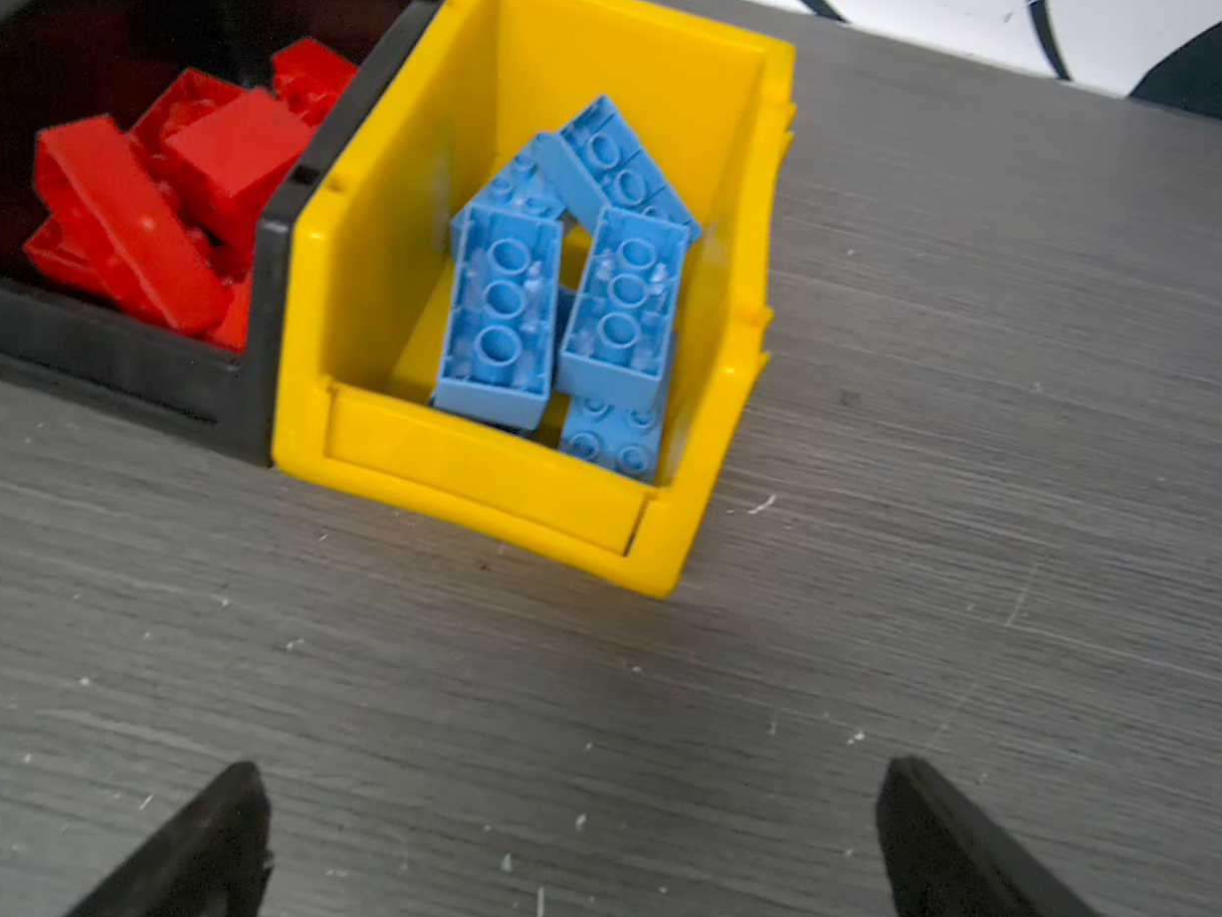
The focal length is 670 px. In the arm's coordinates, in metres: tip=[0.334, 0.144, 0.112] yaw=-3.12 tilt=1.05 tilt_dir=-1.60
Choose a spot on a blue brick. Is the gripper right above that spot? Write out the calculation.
Blue brick: at (494, 377)
Spot straight below the gripper: (549, 836)
Offset right in the image: about -0.020 m
Offset up in the image: about 0.106 m
Image right, in the arm's axes = (cos(yaw), sin(yaw)) = (cos(-3.12), sin(-3.12)) = (-1.000, -0.022)
Image up, in the arm's axes = (-sin(yaw), cos(yaw)) = (0.022, -1.000)
Move = offset right * image right + offset up * image up = -0.020 * (-1.000, -0.022) + 0.106 * (0.022, -1.000) = (0.022, -0.106) m
Goal = tip + move = (0.334, 0.144) + (0.022, -0.106) = (0.356, 0.038) m
Distance to move = sqrt(0.022^2 + (-0.106)^2) = 0.108 m
Lined up (within 0.02 m)? 0.108 >= 0.02, so no
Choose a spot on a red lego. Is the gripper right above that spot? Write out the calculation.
Red lego: at (96, 187)
Spot straight below the gripper: (549, 836)
Offset right in the image: about -0.138 m
Offset up in the image: about 0.152 m
Image right, in the arm's axes = (cos(yaw), sin(yaw)) = (cos(-3.12), sin(-3.12)) = (-1.000, -0.022)
Image up, in the arm's axes = (-sin(yaw), cos(yaw)) = (0.022, -1.000)
Move = offset right * image right + offset up * image up = -0.138 * (-1.000, -0.022) + 0.152 * (0.022, -1.000) = (0.141, -0.149) m
Goal = tip + move = (0.334, 0.144) + (0.141, -0.149) = (0.475, -0.005) m
Distance to move = sqrt(0.141^2 + (-0.149)^2) = 0.205 m
Lined up (within 0.02 m)? 0.205 >= 0.02, so no
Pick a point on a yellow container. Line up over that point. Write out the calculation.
Yellow container: at (533, 42)
Spot straight below the gripper: (549, 836)
Offset right in the image: about -0.012 m
Offset up in the image: about 0.237 m
Image right, in the arm's axes = (cos(yaw), sin(yaw)) = (cos(-3.12), sin(-3.12)) = (-1.000, -0.022)
Image up, in the arm's axes = (-sin(yaw), cos(yaw)) = (0.022, -1.000)
Move = offset right * image right + offset up * image up = -0.012 * (-1.000, -0.022) + 0.237 * (0.022, -1.000) = (0.017, -0.237) m
Goal = tip + move = (0.334, 0.144) + (0.017, -0.237) = (0.351, -0.093) m
Distance to move = sqrt(0.017^2 + (-0.237)^2) = 0.238 m
Lined up already (within 0.02 m)? 0.238 >= 0.02, so no
